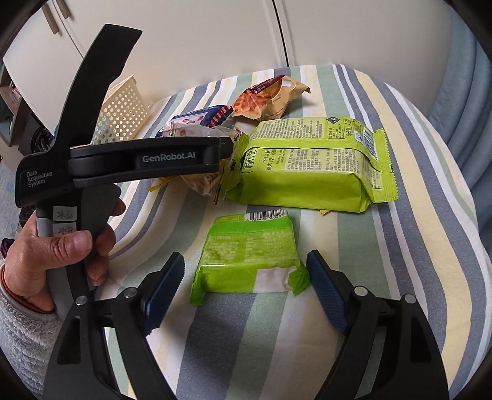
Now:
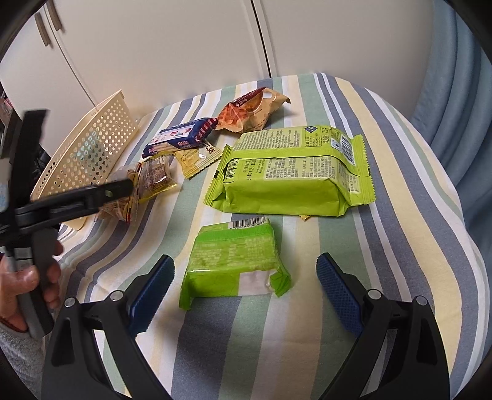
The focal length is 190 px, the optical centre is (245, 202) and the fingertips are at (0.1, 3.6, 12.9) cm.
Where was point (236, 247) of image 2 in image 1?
[253, 241]
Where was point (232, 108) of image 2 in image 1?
[250, 95]
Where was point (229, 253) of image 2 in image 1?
[247, 247]
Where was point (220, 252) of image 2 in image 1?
[237, 245]
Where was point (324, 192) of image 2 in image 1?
[347, 187]
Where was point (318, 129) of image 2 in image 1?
[341, 121]
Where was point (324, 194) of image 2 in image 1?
[346, 188]
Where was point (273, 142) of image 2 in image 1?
[294, 131]
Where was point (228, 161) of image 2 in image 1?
[246, 149]
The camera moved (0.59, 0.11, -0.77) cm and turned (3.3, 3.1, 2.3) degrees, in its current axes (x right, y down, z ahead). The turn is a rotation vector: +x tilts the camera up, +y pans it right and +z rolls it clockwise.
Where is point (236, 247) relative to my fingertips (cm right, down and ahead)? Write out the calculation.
Match in image 1: (253, 241)
Lens distortion: small
With the camera's turn undone = (253, 241) rotated by (-3.3, -3.1, -2.3) degrees = (245, 252)
Shift in x = 245 - 236 = 9 px, too small to triangulate
Estimated depth ≈ 11.9 cm
Right of the camera = (x - centre x) * depth / focal length = (236 - 245) * 11.9 / 190 = -0.6 cm
Down from the camera = (y - centre y) * depth / focal length = (247 - 202) * 11.9 / 190 = 2.8 cm
From the fingertips = (right, down, depth) - fingertips = (-0.6, 2.8, 11.9) - (0.1, 3.6, 12.9) = (-0.7, -0.8, -1.0) cm
Between the fingers? maybe
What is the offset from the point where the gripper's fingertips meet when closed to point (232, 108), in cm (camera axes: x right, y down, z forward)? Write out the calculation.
Match in image 1: (250, 95)
Lens distortion: too large to triangulate
Estimated depth ≈ 22.5 cm
Right of the camera ≈ -1.6 cm
Down from the camera ≈ -12.2 cm
From the fingertips = (right, down, depth) - fingertips = (-1.6, -12.2, 22.5) - (0.1, 3.6, 12.9) = (-1.7, -15.8, 9.6) cm
Between the fingers? no
